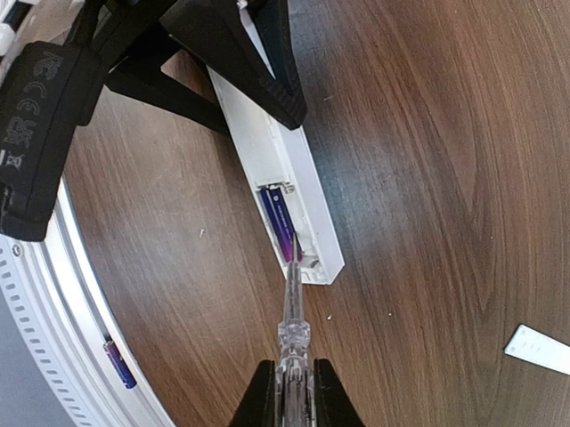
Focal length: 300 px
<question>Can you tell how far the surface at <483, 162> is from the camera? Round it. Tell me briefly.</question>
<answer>The surface at <483, 162> is at a depth of 18 centimeters.</answer>
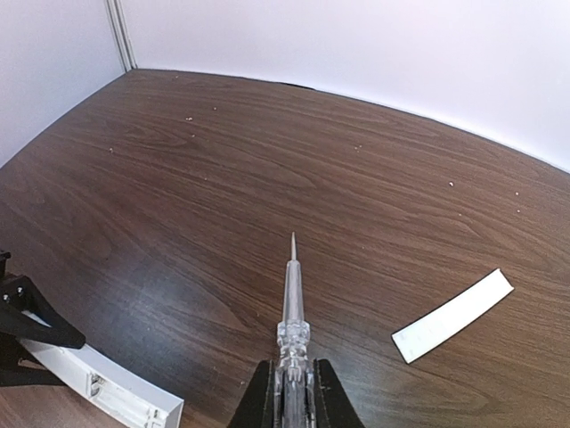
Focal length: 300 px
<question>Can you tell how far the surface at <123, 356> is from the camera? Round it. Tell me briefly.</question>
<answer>The surface at <123, 356> is at a depth of 22 centimeters.</answer>
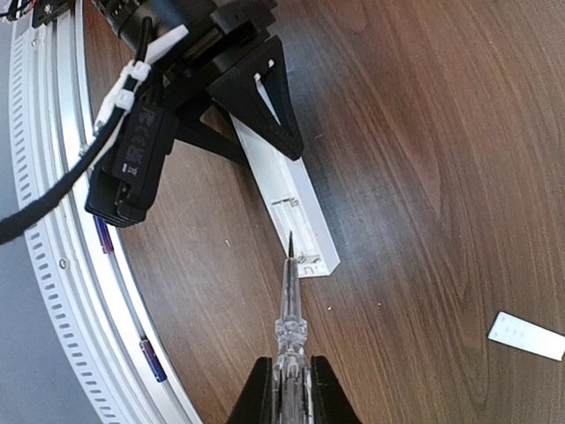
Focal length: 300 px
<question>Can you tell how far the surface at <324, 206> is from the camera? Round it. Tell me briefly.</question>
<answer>The surface at <324, 206> is at a depth of 24 centimeters.</answer>
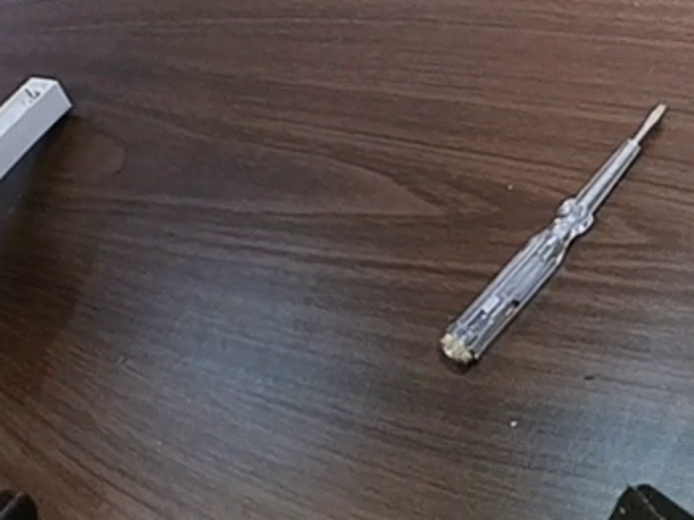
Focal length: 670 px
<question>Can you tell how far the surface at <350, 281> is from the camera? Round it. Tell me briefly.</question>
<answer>The surface at <350, 281> is at a depth of 26 centimeters.</answer>
